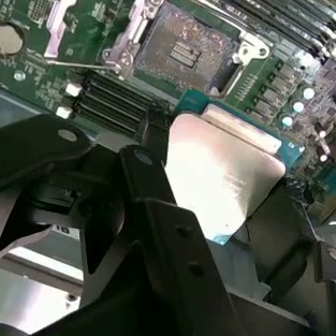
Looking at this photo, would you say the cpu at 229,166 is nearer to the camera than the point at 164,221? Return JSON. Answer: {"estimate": false}
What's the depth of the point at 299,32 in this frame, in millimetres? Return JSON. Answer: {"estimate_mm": 293}
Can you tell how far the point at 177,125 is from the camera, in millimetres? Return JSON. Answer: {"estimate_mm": 138}
